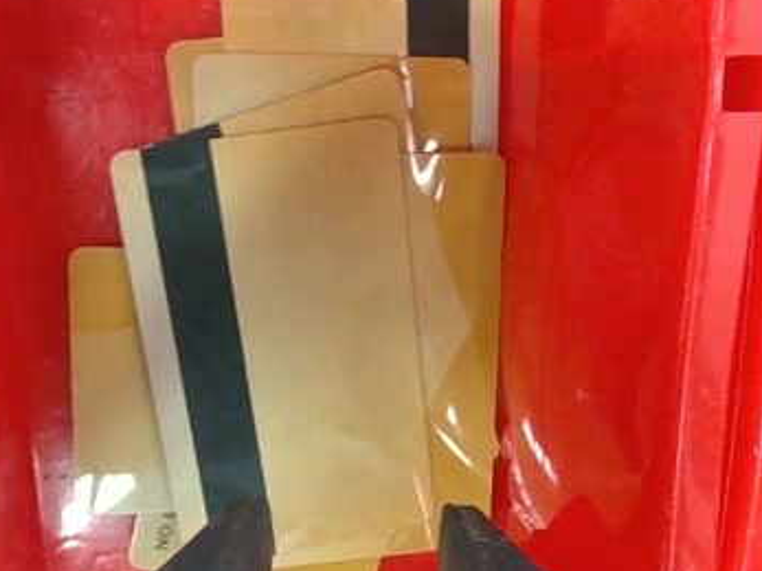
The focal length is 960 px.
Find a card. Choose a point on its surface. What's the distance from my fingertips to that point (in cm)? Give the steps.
Where the fingertips would meet: at (351, 522), depth ~ 14.9 cm
Card: at (264, 236), depth ~ 18.5 cm
Forward = object depth - fingertip depth = 18.5 - 14.9 = 3.6 cm
Right of the fingertips ~ -1.7 cm
Down from the fingertips ~ -5.1 cm
Distance = sqrt(forward**2 + right**2 + down**2) = sqrt(3.6**2 + (-1.7)**2 + (-5.1)**2) = 6.5 cm
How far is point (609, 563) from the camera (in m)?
0.17
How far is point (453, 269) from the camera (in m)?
0.20
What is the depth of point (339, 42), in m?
0.18
